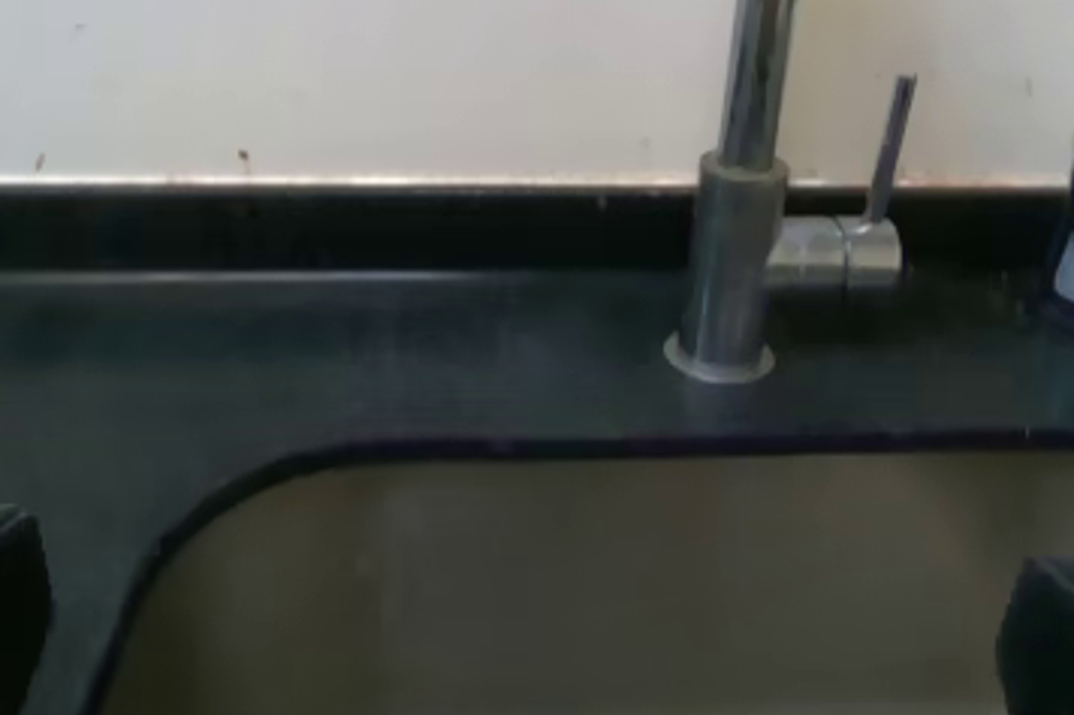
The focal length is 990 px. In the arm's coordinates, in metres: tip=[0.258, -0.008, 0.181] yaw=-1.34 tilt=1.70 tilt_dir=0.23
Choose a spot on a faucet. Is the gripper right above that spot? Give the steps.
Faucet: pixel (773, 46)
Where the gripper would land: below the picture
Gap right in the picture ≈ 0.066 m
Gap up in the picture ≈ 0.262 m
Picture right, in the arm's axes = (cos(yaw), sin(yaw)) = (cos(-1.34), sin(-1.34)) = (0.229, -0.973)
Picture up, in the arm's axes = (-sin(yaw), cos(yaw)) = (0.973, 0.229)
Move = gap right × picture right + gap up × picture up = 0.066 × (0.229, -0.973) + 0.262 × (0.973, 0.229) = (0.270, -0.004) m
Goal = tip + move = (0.258, -0.008) + (0.270, -0.004) = (0.528, -0.012) m
Length of the move = √(0.270² + (-0.004)²) = 0.270 m
Lined up (within 0.02 m)? 0.270 ≥ 0.02, so no
